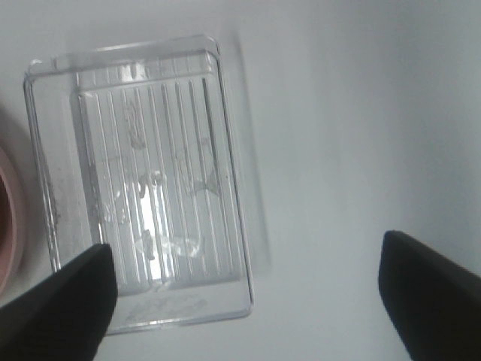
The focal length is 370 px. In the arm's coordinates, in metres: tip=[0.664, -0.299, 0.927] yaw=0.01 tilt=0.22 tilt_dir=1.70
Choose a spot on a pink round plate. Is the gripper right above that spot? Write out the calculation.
Pink round plate: at (12, 207)
Where the gripper would land: (241, 172)
Offset right in the image ~ -0.167 m
Offset up in the image ~ -0.023 m
Image right, in the arm's axes = (cos(yaw), sin(yaw)) = (cos(0.01), sin(0.01)) = (1.000, 0.010)
Image up, in the arm's axes = (-sin(yaw), cos(yaw)) = (-0.010, 1.000)
Move = offset right * image right + offset up * image up = -0.167 * (1.000, 0.010) + (-0.023) * (-0.010, 1.000) = (-0.167, -0.025) m
Goal = tip + move = (0.664, -0.299) + (-0.167, -0.025) = (0.497, -0.324) m
Length of the move = sqrt((-0.167)**2 + (-0.025)**2) = 0.169 m
Lined up (within 0.02 m)? 0.169 >= 0.02, so no
